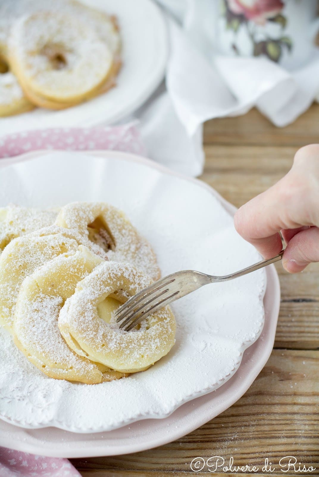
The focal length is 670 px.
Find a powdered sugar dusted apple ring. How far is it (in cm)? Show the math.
Position in the image: (46, 316)
Endpoints: (50, 260), (60, 379)
Apparent size = √((60 - 50)² + (379 - 260)²) = 119 px
Physical size ≈ 7.2 cm
Depth = focal length × physical size / apparent size = 670 × 7.2 / 119 = 40.5 cm
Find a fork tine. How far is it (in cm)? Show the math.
Position in the image: (140, 297)
Endpoints: (115, 315), (174, 278)
Apparent size = √((174 - 115)² + (315 - 278)²) = 70 px
Physical size ≈ 4.4 cm
Depth = focal length × physical size / apparent size = 670 × 4.4 / 70 = 42.1 cm
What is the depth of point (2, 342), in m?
0.421
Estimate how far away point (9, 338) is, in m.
0.424
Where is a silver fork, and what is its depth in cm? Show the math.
Position in the image: (173, 291)
Endpoints: (115, 314), (282, 250)
Apparent size = √((282 - 115)² + (314 - 250)²) = 179 px
Physical size ≈ 11.3 cm
Depth = focal length × physical size / apparent size = 670 × 11.3 / 179 = 42.3 cm
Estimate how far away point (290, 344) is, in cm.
47.2
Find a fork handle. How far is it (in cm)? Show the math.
Position in the image: (250, 268)
Endpoints: (212, 280), (283, 254)
Apparent size = √((283 - 212)² + (280 - 254)²) = 76 px
Physical size ≈ 4.8 cm
Depth = focal length × physical size / apparent size = 670 × 4.8 / 76 = 42.3 cm
